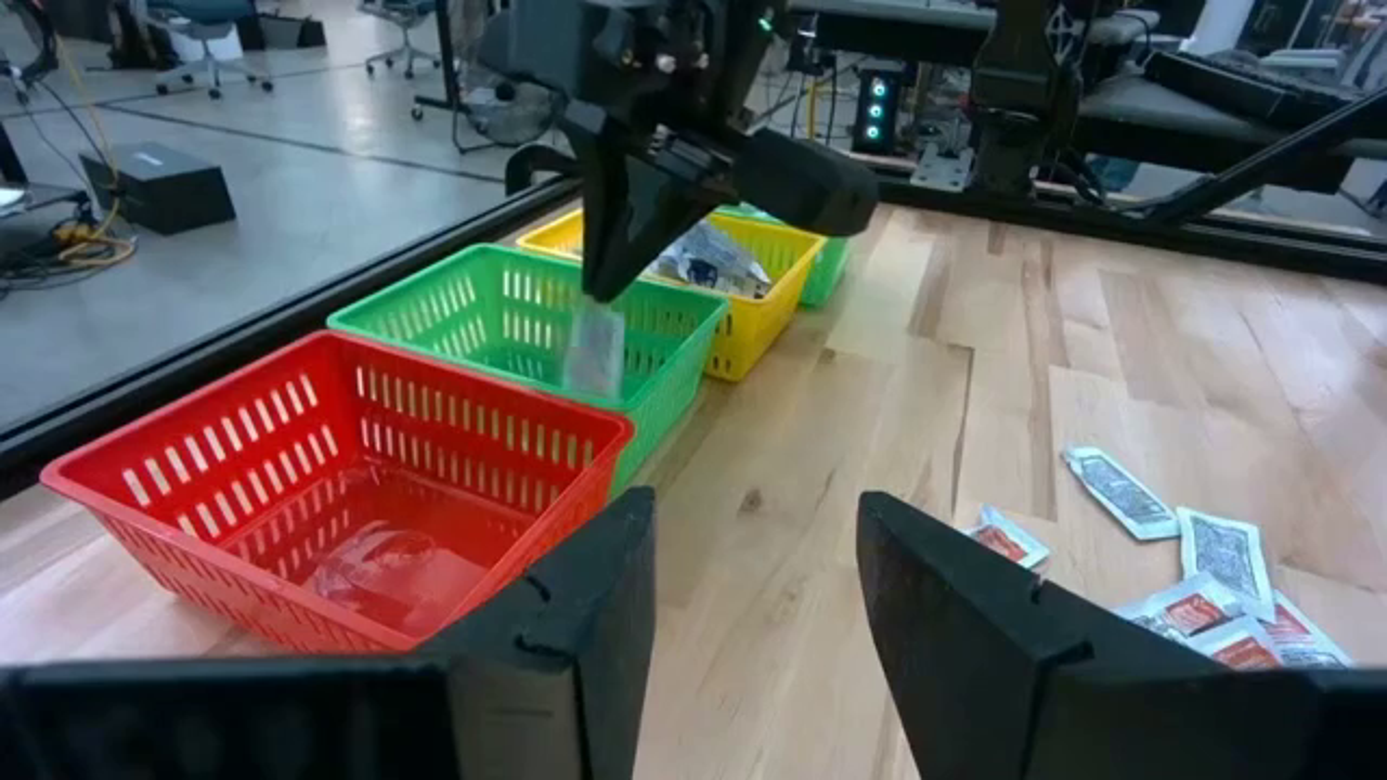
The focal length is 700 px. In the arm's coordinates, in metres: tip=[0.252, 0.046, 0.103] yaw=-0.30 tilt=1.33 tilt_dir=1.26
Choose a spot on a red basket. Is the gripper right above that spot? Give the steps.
Red basket: at (326, 477)
Where the gripper would land: below the image
Gap right in the image ≈ -0.173 m
Gap up in the image ≈ 0.162 m
Image right, in the arm's axes = (cos(yaw), sin(yaw)) = (cos(-0.30), sin(-0.30)) = (0.955, -0.296)
Image up, in the arm's axes = (-sin(yaw), cos(yaw)) = (0.296, 0.955)
Move = gap right × image right + gap up × image up = -0.173 × (0.955, -0.296) + 0.162 × (0.296, 0.955) = (-0.117, 0.206) m
Target = tip + move = (0.252, 0.046) + (-0.117, 0.206) = (0.135, 0.252) m
Length of the move = √((-0.117)² + 0.206²) = 0.237 m
Lined up (within 0.02 m)? 0.237 ≥ 0.02, so no
